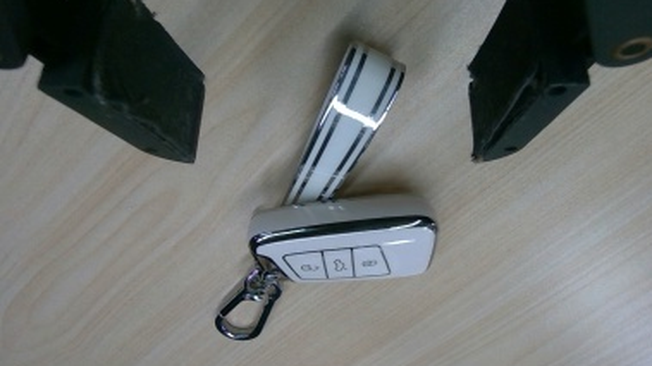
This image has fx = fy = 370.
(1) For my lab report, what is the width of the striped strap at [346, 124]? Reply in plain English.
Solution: 1.8 centimetres or so.
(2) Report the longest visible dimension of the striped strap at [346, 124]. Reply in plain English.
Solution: Looks like 5.3 centimetres.
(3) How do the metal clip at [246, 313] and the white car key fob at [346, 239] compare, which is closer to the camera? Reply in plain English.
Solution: It looks like the white car key fob is nearer.
